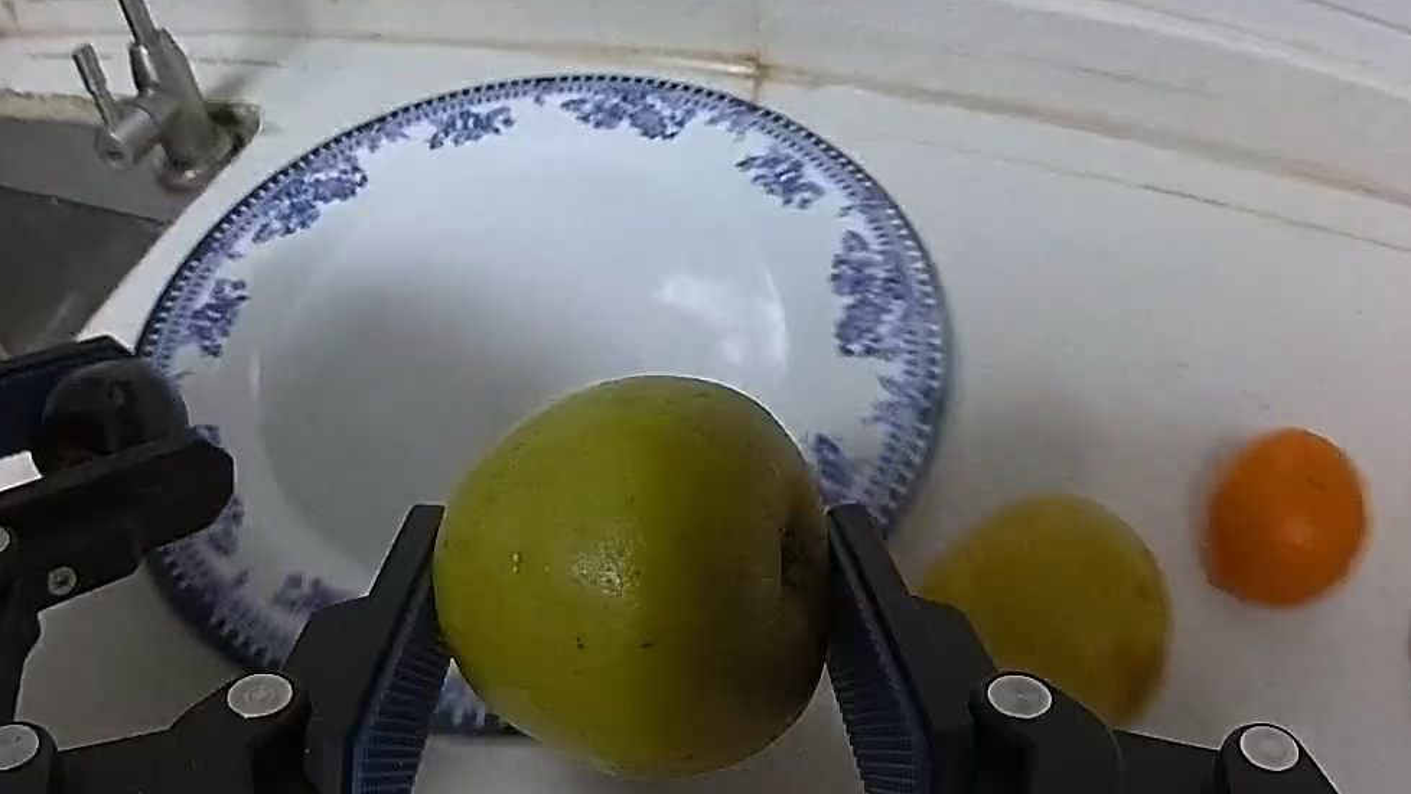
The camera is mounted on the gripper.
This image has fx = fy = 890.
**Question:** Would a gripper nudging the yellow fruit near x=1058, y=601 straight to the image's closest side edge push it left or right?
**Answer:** Right

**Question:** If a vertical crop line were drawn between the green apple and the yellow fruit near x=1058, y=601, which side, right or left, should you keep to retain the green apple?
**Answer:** Left

